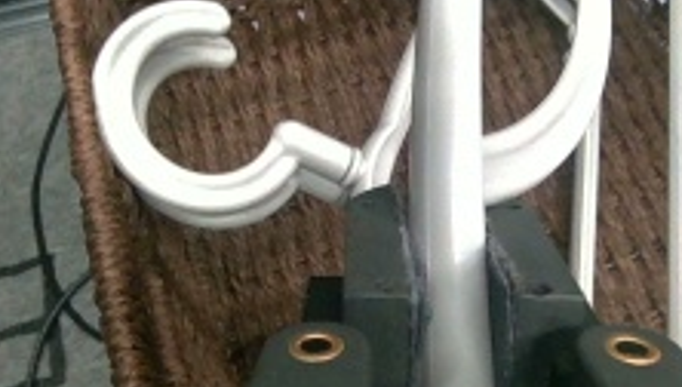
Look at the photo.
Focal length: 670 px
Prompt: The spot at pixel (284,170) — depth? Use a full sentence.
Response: The distance from the camera to the spot at pixel (284,170) is 8.0in.

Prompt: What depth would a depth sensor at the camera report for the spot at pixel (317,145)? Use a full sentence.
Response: The image puts the spot at pixel (317,145) at a depth of 8.1in.

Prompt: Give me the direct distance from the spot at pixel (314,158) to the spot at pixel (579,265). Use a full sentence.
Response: The distance of the spot at pixel (314,158) from the spot at pixel (579,265) is about 5.2in.

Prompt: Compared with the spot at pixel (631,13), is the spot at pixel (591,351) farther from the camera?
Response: No.

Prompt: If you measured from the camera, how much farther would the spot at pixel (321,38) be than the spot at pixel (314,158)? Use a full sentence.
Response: From the camera, the spot at pixel (321,38) is more distant than the spot at pixel (314,158) by 5.1in.

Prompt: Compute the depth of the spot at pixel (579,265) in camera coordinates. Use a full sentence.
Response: Measured from the camera, the spot at pixel (579,265) is 10.7in away.

